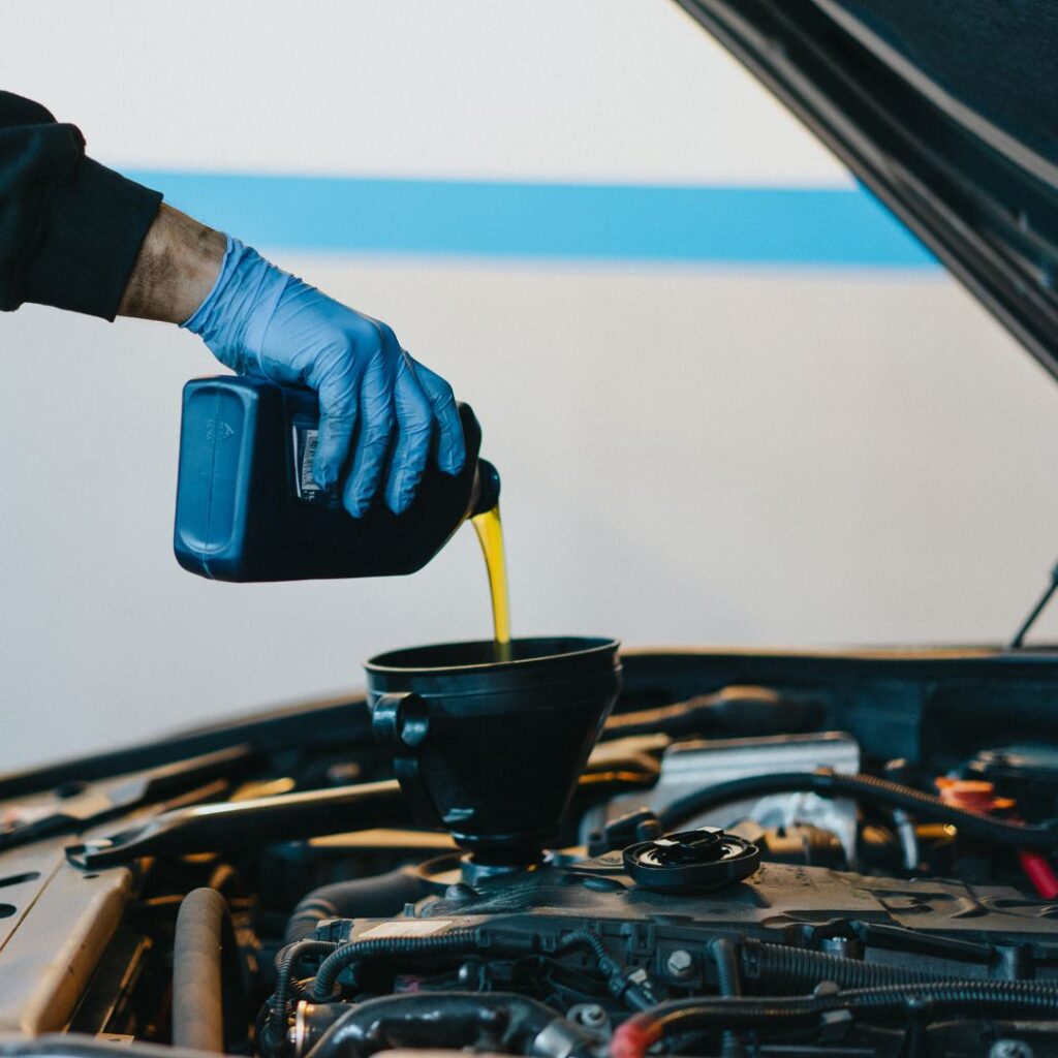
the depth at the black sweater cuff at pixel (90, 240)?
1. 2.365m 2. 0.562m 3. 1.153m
3
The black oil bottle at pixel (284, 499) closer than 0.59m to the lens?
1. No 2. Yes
1
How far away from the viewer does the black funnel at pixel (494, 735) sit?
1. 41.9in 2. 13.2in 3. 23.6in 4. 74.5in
1
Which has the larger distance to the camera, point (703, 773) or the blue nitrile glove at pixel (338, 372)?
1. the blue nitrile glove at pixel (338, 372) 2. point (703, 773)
2
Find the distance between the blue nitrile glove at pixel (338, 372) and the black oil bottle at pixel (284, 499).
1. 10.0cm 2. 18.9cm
1
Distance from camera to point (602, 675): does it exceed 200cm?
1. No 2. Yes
1
